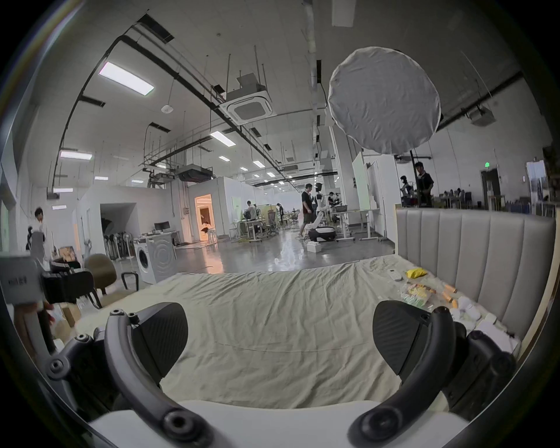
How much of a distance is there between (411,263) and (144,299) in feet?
5.635

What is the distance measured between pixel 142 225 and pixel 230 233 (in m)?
3.575

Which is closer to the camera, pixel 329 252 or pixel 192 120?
pixel 329 252

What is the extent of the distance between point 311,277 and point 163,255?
249.3 centimetres

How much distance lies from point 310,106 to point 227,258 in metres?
5.093

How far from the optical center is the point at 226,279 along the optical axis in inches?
43.33

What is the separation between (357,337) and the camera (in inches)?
16.44

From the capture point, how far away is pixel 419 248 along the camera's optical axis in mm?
722

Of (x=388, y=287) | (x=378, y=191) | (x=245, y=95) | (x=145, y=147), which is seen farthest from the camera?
(x=145, y=147)

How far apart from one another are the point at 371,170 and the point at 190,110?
521.9 cm

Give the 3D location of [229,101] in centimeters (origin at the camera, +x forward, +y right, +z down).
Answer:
(232.4, -89.3, -217.8)

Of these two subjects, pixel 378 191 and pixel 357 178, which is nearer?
pixel 378 191

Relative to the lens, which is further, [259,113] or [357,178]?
[357,178]

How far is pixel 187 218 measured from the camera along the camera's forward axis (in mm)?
6395

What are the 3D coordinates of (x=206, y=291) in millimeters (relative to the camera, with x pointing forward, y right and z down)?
(920, -462, 420)

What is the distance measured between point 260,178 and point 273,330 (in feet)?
22.421

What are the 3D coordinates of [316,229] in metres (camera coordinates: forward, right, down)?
(3.895, 0.866, 0.129)

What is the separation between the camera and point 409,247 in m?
0.838

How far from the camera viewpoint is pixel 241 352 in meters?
0.426

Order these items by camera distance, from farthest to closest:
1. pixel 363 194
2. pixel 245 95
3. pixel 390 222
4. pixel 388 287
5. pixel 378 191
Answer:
pixel 363 194 > pixel 378 191 > pixel 390 222 > pixel 245 95 > pixel 388 287

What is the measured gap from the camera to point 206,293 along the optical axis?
88.8 centimetres

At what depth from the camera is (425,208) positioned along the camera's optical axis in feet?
2.233

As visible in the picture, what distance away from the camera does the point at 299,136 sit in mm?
5973
